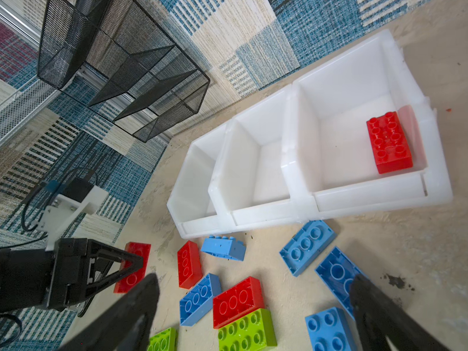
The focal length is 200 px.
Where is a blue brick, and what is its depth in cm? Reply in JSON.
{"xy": [337, 271], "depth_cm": 18.9}
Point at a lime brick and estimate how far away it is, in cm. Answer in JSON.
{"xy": [247, 334], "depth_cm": 20.9}
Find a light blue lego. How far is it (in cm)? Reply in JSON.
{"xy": [222, 246], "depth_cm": 28.0}
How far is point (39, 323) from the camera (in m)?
0.540
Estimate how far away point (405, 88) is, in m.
0.170
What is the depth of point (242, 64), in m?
0.519
